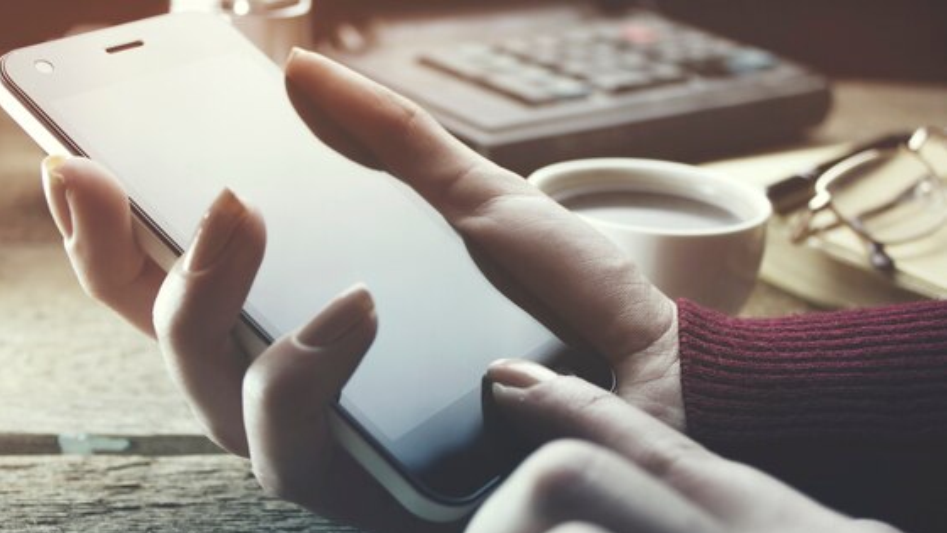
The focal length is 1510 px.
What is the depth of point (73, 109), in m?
0.436
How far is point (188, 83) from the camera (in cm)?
46.7
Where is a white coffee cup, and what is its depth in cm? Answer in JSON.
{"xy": [670, 222], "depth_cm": 52.6}
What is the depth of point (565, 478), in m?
0.326
